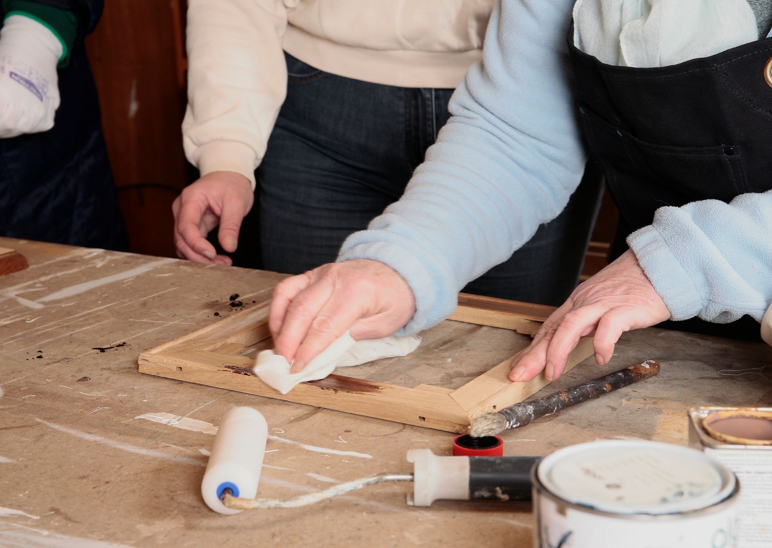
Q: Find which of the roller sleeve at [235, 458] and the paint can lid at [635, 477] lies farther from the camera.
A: roller sleeve
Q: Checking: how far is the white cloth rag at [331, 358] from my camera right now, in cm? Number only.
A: 89.6
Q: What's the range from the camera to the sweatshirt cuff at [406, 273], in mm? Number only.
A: 936
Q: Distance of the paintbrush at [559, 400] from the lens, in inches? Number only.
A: 33.8
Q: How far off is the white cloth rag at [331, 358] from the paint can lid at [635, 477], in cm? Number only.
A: 37.4
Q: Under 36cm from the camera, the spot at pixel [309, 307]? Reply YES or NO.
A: NO
